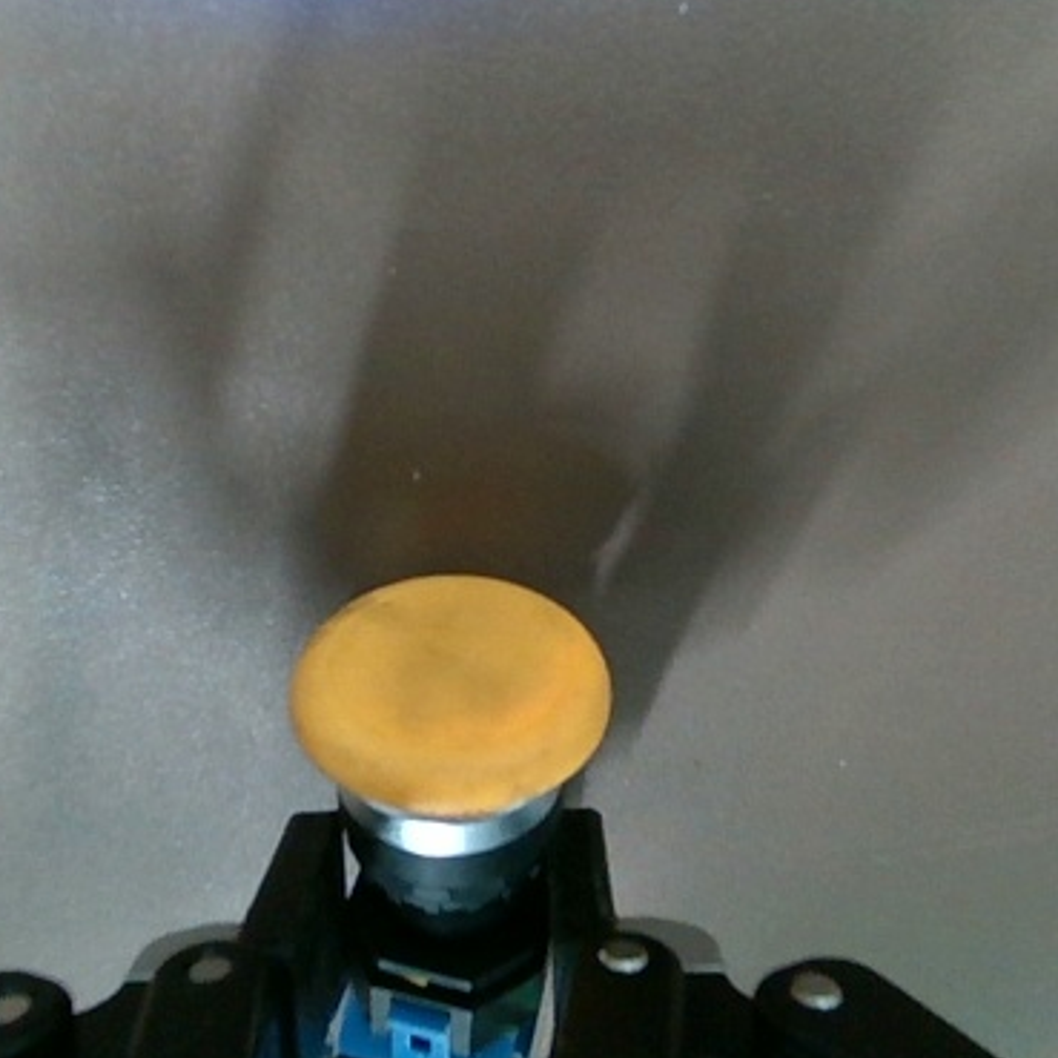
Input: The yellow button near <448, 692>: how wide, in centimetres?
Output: I'd estimate 3.7 cm.
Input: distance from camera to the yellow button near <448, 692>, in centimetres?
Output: Close to 13.0 cm.
